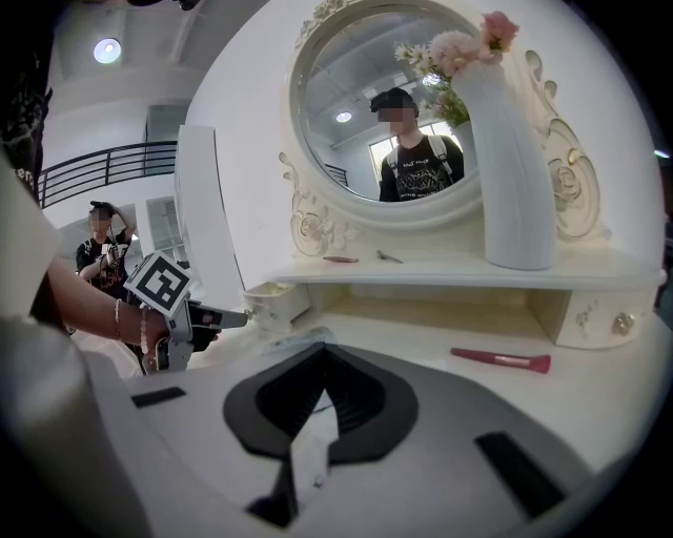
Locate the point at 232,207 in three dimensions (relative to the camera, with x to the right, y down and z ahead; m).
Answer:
(-0.546, -0.330, 0.748)

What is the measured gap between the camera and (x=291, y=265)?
45.4cm

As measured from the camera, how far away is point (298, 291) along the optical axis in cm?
29.9

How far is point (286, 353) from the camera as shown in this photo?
0.213 metres

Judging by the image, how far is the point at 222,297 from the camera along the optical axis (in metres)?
0.860

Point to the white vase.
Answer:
(514, 169)

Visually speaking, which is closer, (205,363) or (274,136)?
(205,363)

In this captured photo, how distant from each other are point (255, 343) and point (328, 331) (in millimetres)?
139

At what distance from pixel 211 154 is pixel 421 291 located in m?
1.334

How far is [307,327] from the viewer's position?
11.03 inches

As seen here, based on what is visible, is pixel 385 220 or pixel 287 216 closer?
pixel 385 220

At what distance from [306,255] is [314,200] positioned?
151 mm

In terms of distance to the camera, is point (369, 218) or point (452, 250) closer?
point (452, 250)

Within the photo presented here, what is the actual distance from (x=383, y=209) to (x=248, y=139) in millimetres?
634

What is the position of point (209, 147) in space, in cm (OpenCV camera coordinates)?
(-81.7, -79.8, 73.5)

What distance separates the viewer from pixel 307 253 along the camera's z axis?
43.1 cm

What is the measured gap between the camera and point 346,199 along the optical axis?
303mm

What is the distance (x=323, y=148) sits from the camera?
329 millimetres
